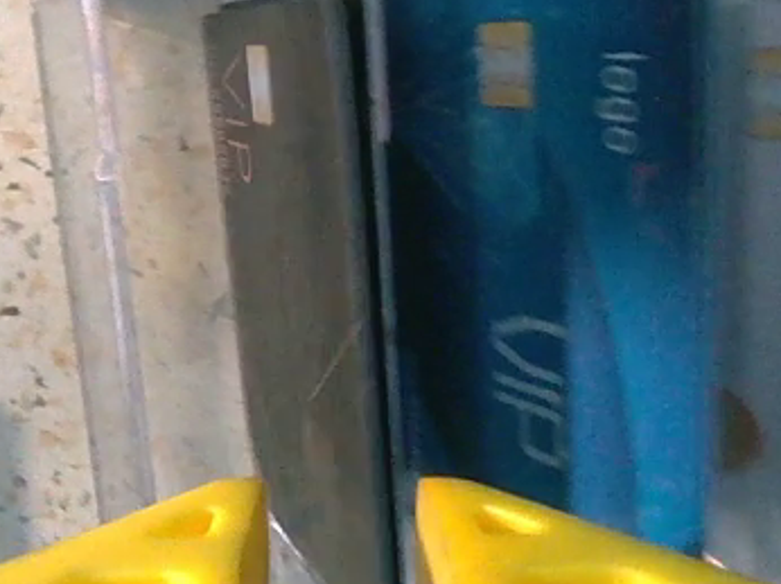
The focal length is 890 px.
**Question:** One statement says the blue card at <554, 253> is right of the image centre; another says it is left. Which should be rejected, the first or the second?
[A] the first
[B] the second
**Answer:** [B]

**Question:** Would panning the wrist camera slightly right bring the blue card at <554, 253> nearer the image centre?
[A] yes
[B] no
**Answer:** [A]

